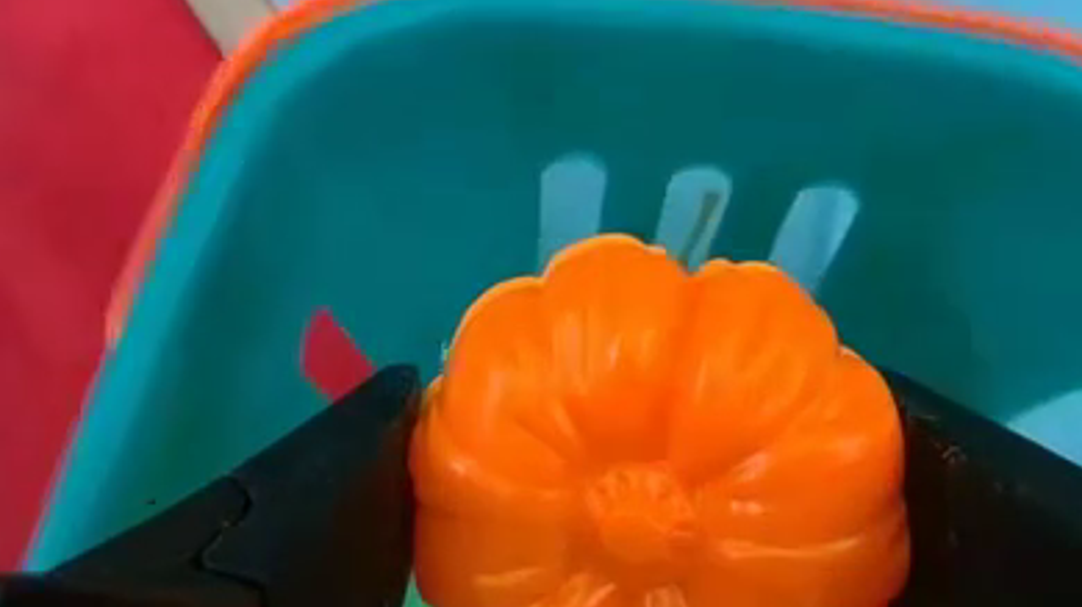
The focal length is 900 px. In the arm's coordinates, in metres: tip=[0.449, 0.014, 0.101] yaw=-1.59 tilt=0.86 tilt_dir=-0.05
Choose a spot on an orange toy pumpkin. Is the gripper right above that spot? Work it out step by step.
Orange toy pumpkin: pixel (656, 486)
Spot straight below the gripper: (646, 417)
Gap right in the picture ≈ -0.003 m
Gap up in the picture ≈ -0.013 m
Picture right, in the arm's axes = (cos(yaw), sin(yaw)) = (cos(-1.59), sin(-1.59)) = (-0.019, -1.000)
Picture up, in the arm's axes = (-sin(yaw), cos(yaw)) = (1.000, -0.019)
Move = gap right * picture right + gap up * picture up = -0.003 * (-0.019, -1.000) + (-0.013) * (1.000, -0.019) = (-0.013, 0.003) m
Goal = tip + move = (0.449, 0.014) + (-0.013, 0.003) = (0.436, 0.017) m
Distance to move = sqrt((-0.013)^2 + 0.003^2) = 0.013 m
Lined up (within 0.02 m)? 0.013 < 0.02, so yes
